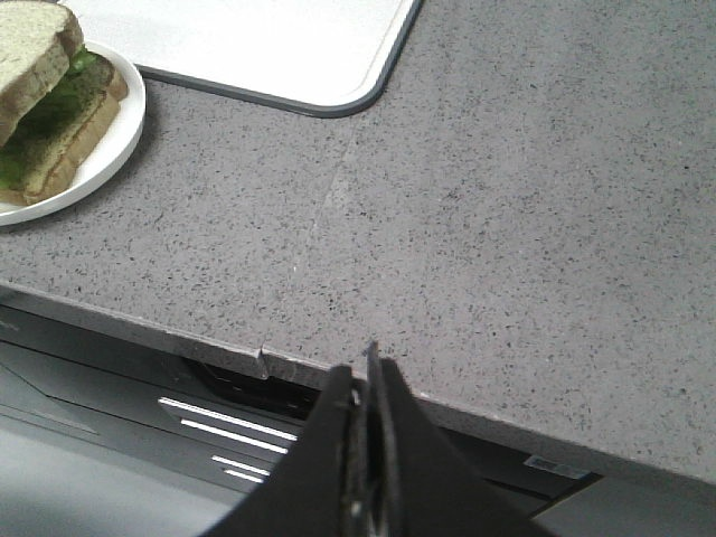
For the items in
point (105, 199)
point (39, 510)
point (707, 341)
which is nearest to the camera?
point (707, 341)

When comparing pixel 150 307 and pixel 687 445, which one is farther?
pixel 150 307

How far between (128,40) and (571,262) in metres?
0.390

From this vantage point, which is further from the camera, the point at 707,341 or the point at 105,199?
the point at 105,199

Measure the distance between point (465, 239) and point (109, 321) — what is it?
22.9 centimetres

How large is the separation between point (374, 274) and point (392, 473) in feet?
0.891

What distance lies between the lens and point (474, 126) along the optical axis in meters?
0.415

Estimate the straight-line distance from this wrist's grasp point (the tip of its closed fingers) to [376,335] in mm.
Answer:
207

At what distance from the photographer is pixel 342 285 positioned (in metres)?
0.341

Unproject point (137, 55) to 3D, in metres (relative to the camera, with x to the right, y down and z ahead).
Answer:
(-0.177, -0.163, 0.452)

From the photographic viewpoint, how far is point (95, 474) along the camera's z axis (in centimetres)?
106.9

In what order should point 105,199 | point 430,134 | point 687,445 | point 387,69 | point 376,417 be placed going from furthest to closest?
point 387,69, point 430,134, point 105,199, point 687,445, point 376,417

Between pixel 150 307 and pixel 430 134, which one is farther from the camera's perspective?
pixel 430 134

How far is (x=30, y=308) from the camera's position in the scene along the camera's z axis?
363mm

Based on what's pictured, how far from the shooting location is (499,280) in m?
0.343

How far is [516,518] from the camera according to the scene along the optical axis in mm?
63

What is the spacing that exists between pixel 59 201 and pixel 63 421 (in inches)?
27.55

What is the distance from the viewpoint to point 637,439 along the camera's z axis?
11.45 inches

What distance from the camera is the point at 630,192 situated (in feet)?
1.246

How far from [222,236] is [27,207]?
119 millimetres

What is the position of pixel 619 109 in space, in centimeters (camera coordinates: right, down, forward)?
(20.2, -11.2, 42.5)

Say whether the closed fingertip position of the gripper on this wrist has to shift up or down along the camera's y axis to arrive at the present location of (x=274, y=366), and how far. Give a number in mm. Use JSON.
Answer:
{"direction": "down", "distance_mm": 34}

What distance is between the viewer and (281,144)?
1.332 ft

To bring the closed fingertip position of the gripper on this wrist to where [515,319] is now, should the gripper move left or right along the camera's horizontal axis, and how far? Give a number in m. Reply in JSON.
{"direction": "right", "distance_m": 0.093}

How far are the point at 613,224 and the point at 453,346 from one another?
0.468ft

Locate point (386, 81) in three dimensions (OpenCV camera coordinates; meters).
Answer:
(0.026, -0.139, 0.441)

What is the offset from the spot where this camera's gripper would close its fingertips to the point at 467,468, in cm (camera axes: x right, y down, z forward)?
(1.2, -0.3, -4.2)
